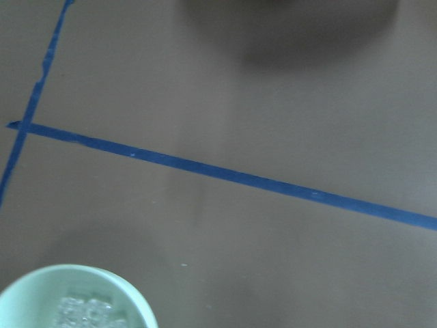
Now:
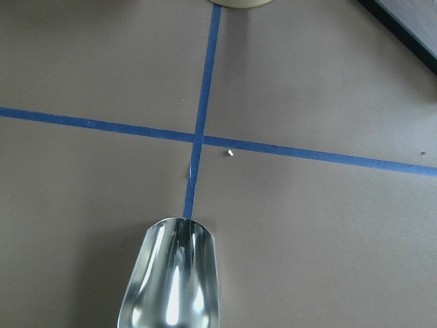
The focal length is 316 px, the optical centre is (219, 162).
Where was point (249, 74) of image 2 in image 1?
out of view
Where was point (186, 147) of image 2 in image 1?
out of view
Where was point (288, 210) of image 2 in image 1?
out of view
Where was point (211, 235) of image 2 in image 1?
out of view
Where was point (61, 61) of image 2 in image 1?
[285, 112]
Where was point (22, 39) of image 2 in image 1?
[237, 83]
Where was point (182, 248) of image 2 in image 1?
out of view
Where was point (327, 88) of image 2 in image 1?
out of view
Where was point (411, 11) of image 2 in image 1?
out of view
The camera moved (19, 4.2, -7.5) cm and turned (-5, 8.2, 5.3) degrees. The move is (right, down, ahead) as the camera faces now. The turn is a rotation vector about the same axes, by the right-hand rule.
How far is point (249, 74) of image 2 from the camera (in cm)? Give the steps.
Match in image 1: out of view, so can't triangulate
Estimated depth: about 36.2 cm
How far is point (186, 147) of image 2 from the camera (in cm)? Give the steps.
Match in image 1: out of view, so can't triangulate
Estimated depth: about 35.4 cm
